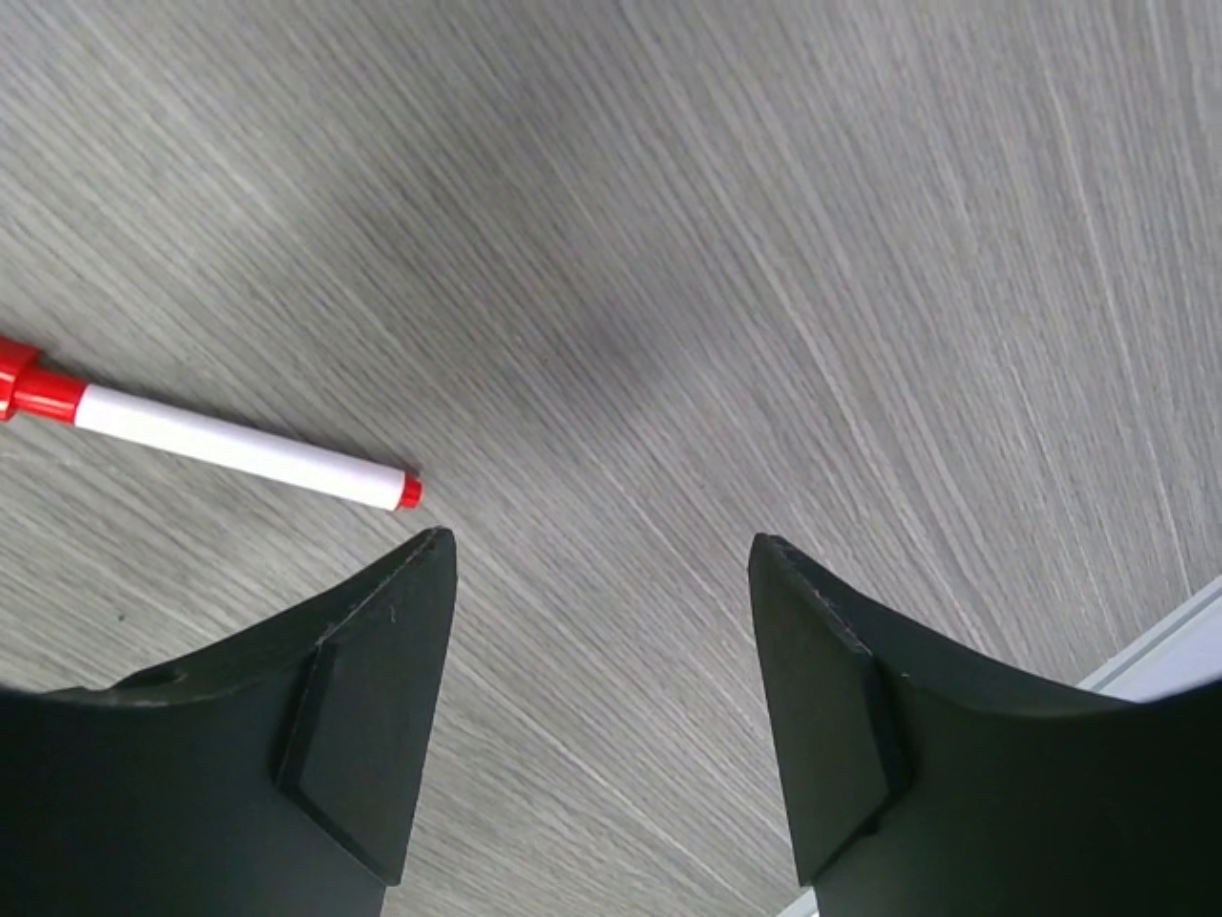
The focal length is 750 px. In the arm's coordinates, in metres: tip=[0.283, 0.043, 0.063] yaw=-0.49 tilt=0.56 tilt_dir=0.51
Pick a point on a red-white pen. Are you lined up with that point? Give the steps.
Red-white pen: pixel (41, 392)
Going straight down, the gripper lands at: (540, 451)
Gap right in the picture ≈ -0.101 m
Gap up in the picture ≈ 0.029 m
Picture right, in the arm's axes = (cos(yaw), sin(yaw)) = (cos(-0.49), sin(-0.49)) = (0.882, -0.471)
Picture up, in the arm's axes = (-sin(yaw), cos(yaw)) = (0.471, 0.882)
Move = gap right * picture right + gap up * picture up = -0.101 * (0.882, -0.471) + 0.029 * (0.471, 0.882) = (-0.075, 0.073) m
Target = tip + move = (0.283, 0.043) + (-0.075, 0.073) = (0.208, 0.116) m
Distance to move = sqrt((-0.075)^2 + 0.073^2) = 0.105 m
Lined up (within 0.02 m)? 0.105 >= 0.02, so no
